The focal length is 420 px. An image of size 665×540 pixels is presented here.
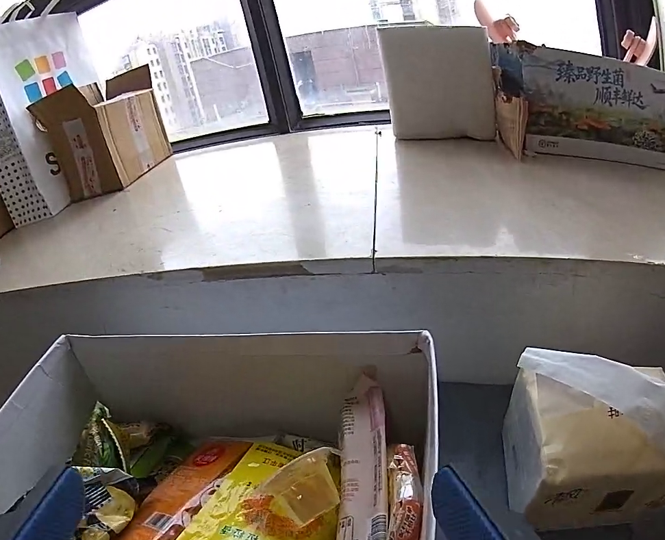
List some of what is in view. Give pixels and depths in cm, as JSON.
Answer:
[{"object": "white open box", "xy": [248, 339], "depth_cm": 26.7}, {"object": "tissue pack", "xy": [598, 442], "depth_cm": 20.3}]

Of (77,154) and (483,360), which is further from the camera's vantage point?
(77,154)

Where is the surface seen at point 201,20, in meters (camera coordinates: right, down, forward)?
(-0.237, -0.536, 0.741)

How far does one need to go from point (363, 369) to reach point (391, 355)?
0.02 metres

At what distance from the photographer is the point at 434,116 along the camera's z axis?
1.989 ft

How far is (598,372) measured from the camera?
20.8 centimetres

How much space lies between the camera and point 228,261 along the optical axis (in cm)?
34.5

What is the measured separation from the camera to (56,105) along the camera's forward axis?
56.6 centimetres

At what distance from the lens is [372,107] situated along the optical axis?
82.0cm

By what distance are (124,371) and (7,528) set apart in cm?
26.2

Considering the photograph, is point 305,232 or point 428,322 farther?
point 305,232

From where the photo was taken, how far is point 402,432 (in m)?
0.28

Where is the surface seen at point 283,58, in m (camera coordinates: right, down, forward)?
(-0.076, -0.424, 0.760)

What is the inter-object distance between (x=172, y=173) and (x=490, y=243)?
550mm

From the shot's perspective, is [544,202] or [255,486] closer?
[255,486]

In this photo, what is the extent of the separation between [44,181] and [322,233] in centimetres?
56.5

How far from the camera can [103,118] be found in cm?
60.4

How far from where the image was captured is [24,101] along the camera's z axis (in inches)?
22.38
